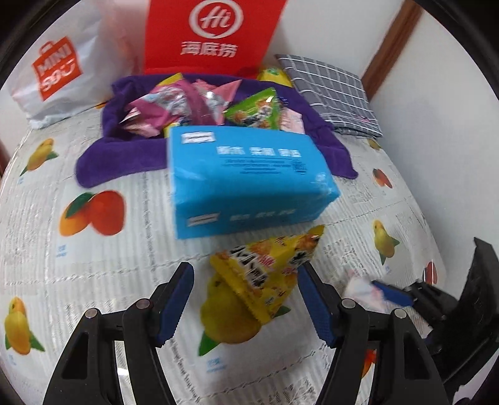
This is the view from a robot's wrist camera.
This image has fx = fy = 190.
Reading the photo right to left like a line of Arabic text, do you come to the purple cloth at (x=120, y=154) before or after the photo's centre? after
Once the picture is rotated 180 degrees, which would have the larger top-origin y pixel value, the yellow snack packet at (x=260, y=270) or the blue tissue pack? the blue tissue pack
